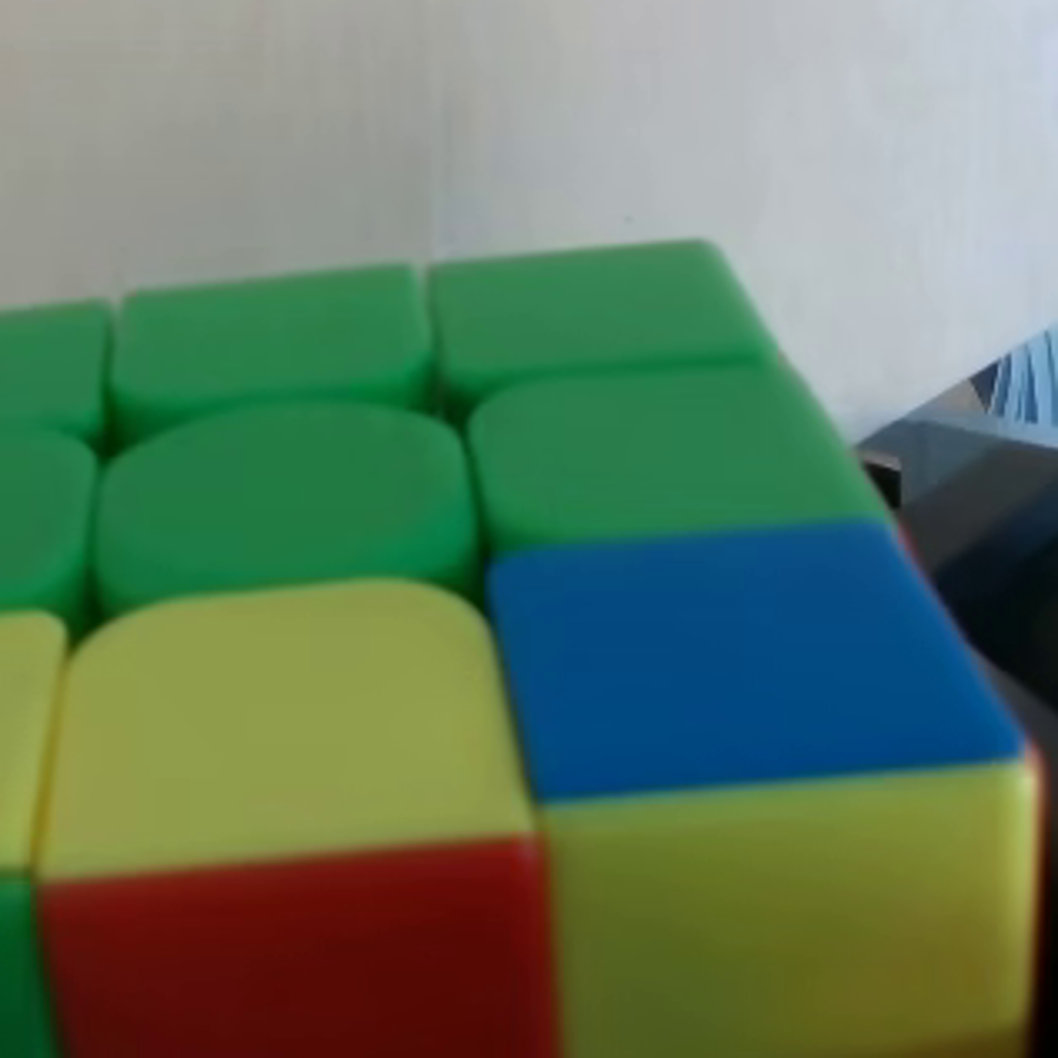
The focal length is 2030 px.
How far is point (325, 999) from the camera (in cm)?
7.6
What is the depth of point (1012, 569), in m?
0.524
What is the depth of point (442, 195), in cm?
44.8
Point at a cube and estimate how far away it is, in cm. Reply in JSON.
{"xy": [292, 495], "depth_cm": 9.9}
